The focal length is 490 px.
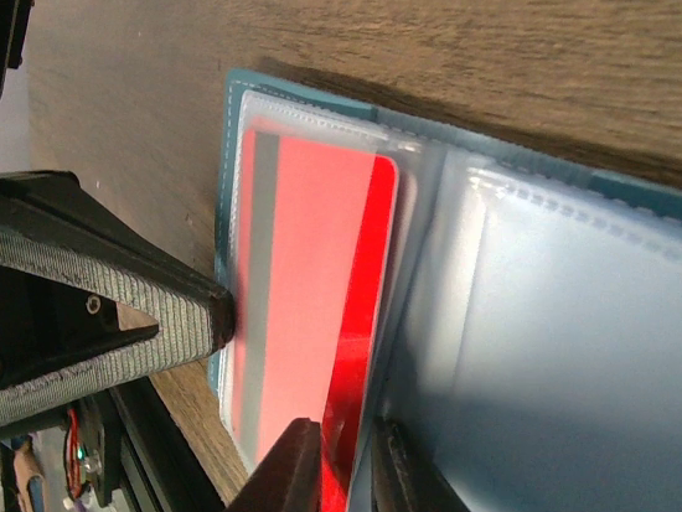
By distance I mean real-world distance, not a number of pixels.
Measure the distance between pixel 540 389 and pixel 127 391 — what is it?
26.4cm

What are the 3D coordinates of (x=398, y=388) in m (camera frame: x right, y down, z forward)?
(0.010, 0.024, 0.086)

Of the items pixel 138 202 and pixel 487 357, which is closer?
pixel 487 357

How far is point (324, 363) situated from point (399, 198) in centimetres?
3.7

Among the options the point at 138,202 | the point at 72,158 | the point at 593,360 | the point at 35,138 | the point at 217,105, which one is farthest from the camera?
the point at 35,138

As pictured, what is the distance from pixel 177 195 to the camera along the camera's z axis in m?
0.19

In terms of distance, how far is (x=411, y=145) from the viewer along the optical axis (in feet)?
0.25

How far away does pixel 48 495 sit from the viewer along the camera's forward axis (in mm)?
556

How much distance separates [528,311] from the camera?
2.60 inches

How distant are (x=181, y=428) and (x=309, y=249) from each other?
14.3 centimetres

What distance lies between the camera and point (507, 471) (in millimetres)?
70

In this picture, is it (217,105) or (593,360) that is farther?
(217,105)

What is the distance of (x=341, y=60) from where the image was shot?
10.6 cm

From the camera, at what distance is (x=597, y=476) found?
0.198ft

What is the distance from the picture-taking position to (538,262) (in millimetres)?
65

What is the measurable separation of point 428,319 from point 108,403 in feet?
0.87

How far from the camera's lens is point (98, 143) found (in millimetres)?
275

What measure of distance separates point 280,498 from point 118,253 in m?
0.09

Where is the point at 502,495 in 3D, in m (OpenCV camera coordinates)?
(0.024, 0.036, 0.071)

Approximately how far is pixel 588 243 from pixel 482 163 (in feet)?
0.07

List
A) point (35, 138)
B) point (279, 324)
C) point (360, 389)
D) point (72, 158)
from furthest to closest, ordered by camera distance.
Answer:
point (35, 138)
point (72, 158)
point (279, 324)
point (360, 389)

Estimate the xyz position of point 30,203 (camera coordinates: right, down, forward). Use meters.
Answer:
(-0.087, -0.015, 0.135)

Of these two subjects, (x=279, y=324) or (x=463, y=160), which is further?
(x=279, y=324)
